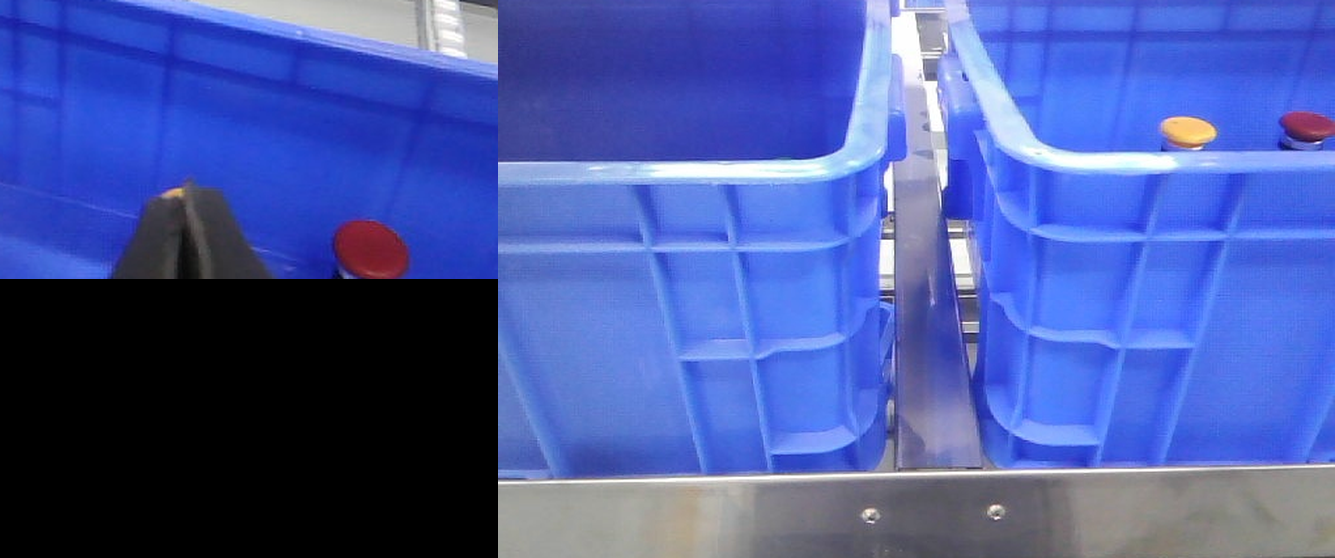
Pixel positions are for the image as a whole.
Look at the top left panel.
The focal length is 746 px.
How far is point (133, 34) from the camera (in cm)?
40.3
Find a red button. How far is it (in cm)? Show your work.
Position in the image: (369, 253)
Endpoints: (335, 251), (408, 251)
Apparent size = 408 - 335 = 73 px
Physical size ≈ 3.7 cm
Depth = focal length · physical size / apparent size = 746 · 3.7 / 73 = 37.8 cm
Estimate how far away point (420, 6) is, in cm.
82.3
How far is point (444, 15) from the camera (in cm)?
78.0
